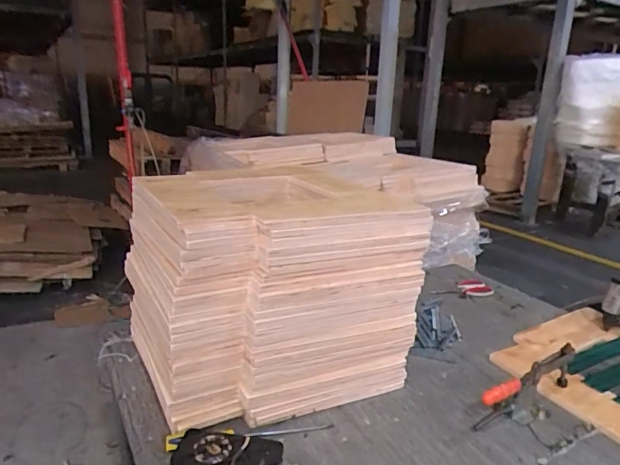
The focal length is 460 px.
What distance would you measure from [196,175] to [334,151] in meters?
1.196

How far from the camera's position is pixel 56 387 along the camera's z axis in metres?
1.789

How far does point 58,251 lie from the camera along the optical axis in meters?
2.479

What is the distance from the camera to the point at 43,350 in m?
1.988

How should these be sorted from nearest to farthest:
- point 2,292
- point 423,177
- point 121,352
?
point 121,352 < point 423,177 < point 2,292

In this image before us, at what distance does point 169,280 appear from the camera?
0.768 meters

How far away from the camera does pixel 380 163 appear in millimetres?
2208

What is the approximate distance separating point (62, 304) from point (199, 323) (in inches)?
79.25

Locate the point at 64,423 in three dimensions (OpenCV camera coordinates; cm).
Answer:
(-83.5, 65.0, 157.9)

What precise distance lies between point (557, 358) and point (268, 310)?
1.975ft

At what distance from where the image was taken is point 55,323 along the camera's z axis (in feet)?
7.546

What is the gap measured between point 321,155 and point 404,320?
1299 mm

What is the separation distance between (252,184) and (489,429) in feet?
2.307

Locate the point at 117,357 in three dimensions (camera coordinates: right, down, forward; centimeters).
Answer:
(-42.5, 27.6, 102.7)

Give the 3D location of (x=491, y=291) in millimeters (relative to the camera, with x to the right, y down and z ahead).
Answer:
(568, 186, 1455)

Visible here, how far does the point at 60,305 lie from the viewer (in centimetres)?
241.7

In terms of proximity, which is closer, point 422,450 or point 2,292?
point 422,450

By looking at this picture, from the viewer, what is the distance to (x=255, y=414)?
832 mm

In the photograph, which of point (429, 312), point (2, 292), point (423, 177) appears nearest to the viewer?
point (429, 312)

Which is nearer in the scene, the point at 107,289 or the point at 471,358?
the point at 471,358

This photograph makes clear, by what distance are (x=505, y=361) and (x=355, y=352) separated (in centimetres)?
43.5

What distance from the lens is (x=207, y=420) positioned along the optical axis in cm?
82.3

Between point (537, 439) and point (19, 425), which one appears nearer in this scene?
point (537, 439)
